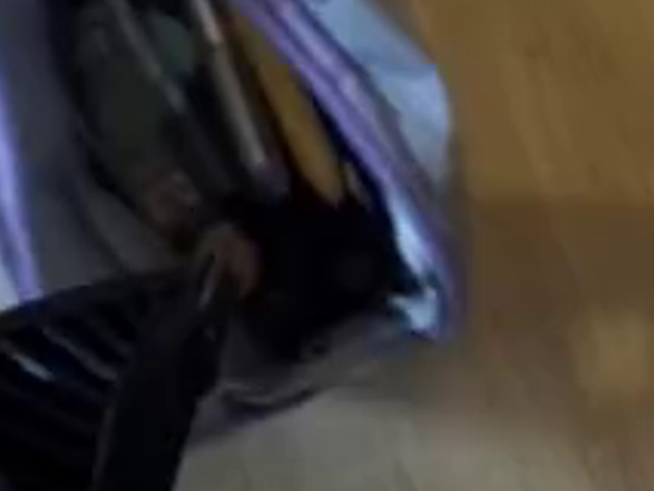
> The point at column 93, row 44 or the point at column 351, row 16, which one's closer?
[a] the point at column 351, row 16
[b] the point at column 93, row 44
a
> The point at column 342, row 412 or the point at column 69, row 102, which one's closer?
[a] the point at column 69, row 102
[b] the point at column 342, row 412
a
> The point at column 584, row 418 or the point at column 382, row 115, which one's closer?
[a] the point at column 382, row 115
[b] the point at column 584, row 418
a
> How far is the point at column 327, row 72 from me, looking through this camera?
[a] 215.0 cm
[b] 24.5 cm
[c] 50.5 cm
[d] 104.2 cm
b
